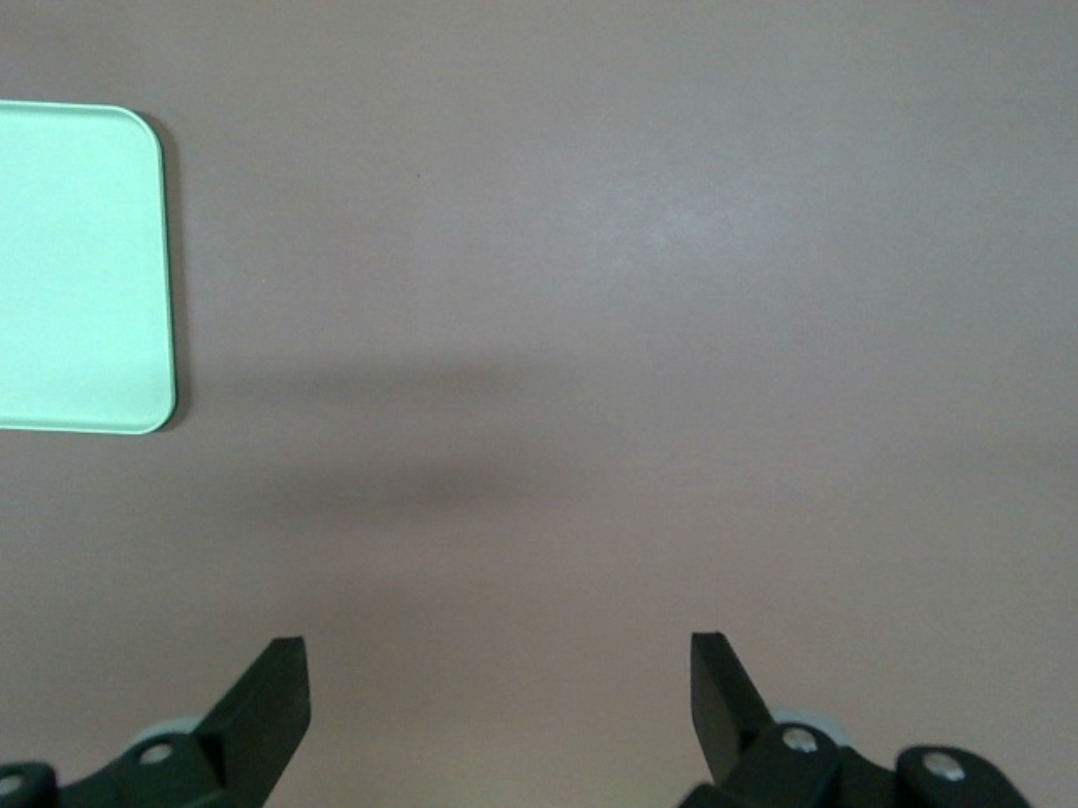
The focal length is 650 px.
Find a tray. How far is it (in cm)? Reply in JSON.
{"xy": [85, 256], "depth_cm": 53.5}
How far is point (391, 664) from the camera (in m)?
0.61
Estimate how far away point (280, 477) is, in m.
0.57
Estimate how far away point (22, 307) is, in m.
0.54
